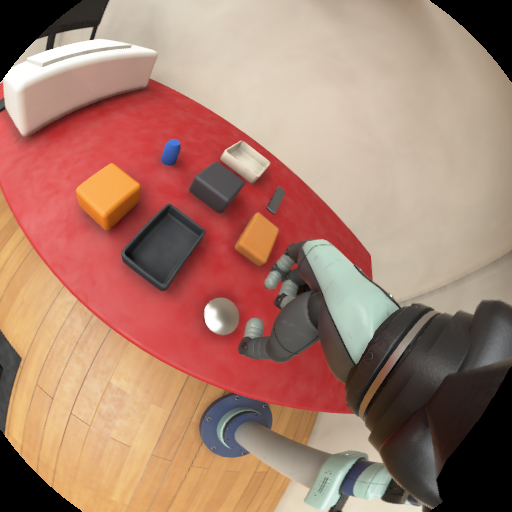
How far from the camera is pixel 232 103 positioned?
2.110 feet

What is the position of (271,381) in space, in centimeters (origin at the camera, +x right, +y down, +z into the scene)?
(2.9, 23.8, 29.8)

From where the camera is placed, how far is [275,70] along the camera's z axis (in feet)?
1.574

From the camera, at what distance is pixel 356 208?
2.741ft

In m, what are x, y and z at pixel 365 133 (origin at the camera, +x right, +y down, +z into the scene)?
(0.452, -0.505, 0.558)

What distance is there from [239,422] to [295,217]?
3.403ft

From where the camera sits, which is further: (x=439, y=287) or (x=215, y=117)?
(x=439, y=287)

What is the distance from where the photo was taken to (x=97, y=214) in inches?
8.03

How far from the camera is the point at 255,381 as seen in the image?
28.3 cm

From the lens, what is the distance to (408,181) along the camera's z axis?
60.9 centimetres

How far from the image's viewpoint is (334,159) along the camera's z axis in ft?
2.307

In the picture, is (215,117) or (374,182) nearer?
(215,117)

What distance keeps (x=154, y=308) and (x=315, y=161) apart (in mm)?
831

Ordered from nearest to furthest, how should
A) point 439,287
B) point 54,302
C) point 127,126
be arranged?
1. point 127,126
2. point 54,302
3. point 439,287

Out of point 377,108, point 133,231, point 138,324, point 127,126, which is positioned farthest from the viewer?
point 377,108

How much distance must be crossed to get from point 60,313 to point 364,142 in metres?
1.651

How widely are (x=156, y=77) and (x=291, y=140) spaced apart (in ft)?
2.744

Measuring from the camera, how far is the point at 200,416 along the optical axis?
0.733 m

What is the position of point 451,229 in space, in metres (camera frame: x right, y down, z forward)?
(1.100, -0.149, 0.624)

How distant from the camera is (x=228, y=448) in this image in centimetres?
66.1

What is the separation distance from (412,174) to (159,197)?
97.0 cm

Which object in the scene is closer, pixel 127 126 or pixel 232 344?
pixel 232 344

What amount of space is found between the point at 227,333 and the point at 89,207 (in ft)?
0.977
